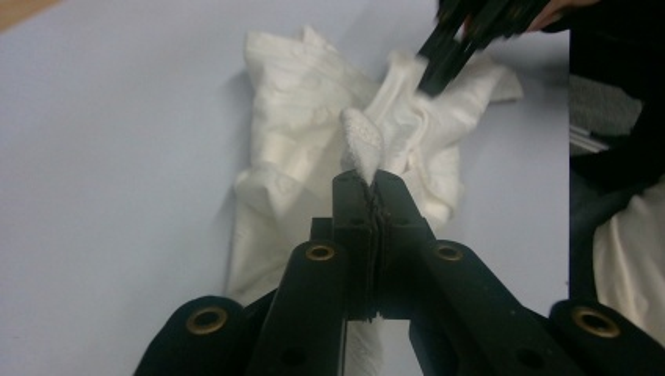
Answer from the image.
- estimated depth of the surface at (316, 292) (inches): 2.5
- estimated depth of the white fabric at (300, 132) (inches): 9.1
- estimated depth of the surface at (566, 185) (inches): 11.0
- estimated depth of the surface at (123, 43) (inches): 12.2
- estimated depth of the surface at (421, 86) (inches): 8.4
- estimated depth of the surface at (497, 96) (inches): 12.8
